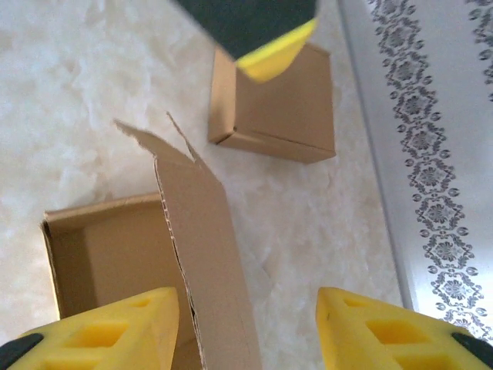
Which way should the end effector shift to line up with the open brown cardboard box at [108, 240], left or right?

Left, no doubt.

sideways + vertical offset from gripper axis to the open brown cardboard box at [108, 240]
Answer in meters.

Move the gripper 0.129 m to the left and 0.095 m down.

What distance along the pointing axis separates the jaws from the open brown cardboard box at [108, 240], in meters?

Still 0.166 m.

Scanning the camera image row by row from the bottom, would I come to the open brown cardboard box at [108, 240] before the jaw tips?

No.

